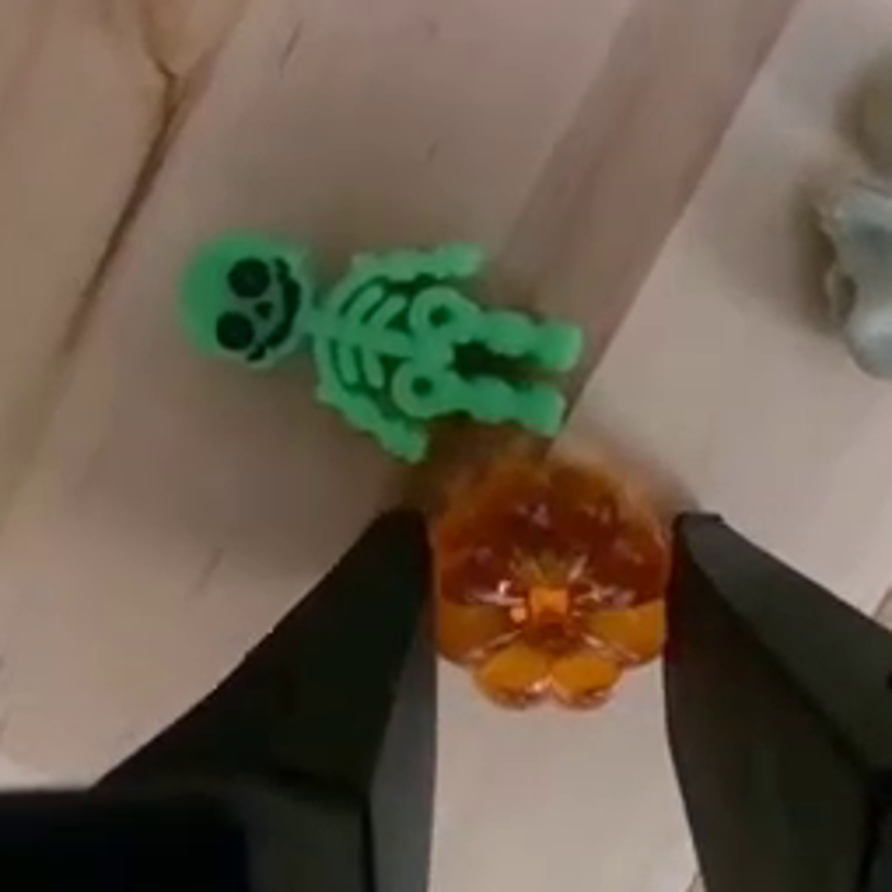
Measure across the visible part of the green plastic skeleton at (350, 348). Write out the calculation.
Actual span: about 3.3 cm
Edge pixels: (194, 341), (579, 359)
Apparent span = sqrt((579 - 194)^2 + (359 - 341)^2) = 385 px
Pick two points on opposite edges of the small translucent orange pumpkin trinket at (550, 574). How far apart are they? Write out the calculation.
Actual span: about 2.1 cm
Edge pixels: (550, 459), (550, 701)
Apparent span = 701 - 459 = 242 px
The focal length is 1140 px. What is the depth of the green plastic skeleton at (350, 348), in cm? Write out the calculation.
Depth = focal length * actual span / apparent span = 1140 * 3.3 / 385 = 9.8 cm
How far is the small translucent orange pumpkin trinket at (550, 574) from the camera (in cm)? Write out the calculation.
Depth = focal length * actual span / apparent span = 1140 * 2.1 / 242 = 9.9 cm
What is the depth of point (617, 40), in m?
0.10
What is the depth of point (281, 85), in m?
0.10
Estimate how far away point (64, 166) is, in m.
0.10
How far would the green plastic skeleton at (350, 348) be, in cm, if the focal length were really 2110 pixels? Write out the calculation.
Depth = focal length * actual span / apparent span = 2110 * 3.3 / 385 = 18.1 cm
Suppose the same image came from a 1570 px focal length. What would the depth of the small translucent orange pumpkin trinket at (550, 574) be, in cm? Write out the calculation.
Depth = focal length * actual span / apparent span = 1570 * 2.1 / 242 = 13.6 cm
